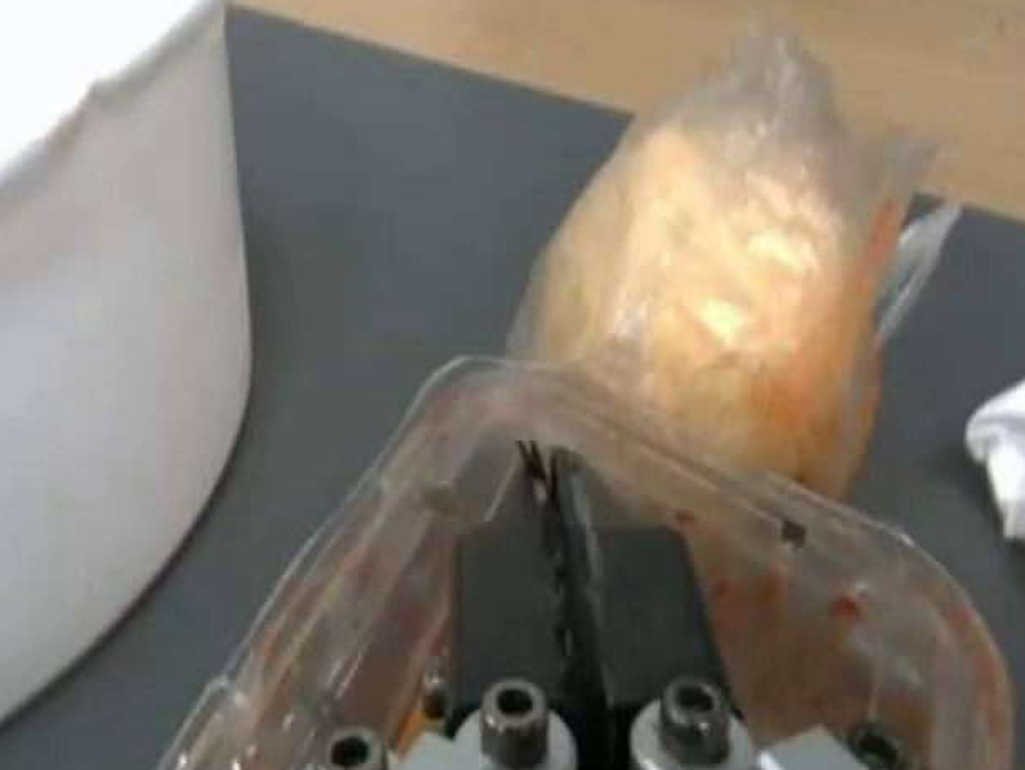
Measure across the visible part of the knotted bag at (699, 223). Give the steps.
Physical size ≈ 6.6 cm
Edge pixels: (599, 166), (877, 324)
Size in pixels = √((877 − 599)² + (324 − 166)²) = 320 px
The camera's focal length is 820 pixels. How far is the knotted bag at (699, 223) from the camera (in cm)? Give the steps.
Depth = focal length × physical size / size in pixels = 820 × 6.6 / 320 = 16.9 cm
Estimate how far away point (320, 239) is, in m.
0.283
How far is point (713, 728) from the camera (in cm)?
9.1
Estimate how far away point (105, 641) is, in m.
0.194
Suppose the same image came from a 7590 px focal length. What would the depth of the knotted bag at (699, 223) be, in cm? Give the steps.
Depth = focal length × physical size / size in pixels = 7590 × 6.6 / 320 = 156.5 cm
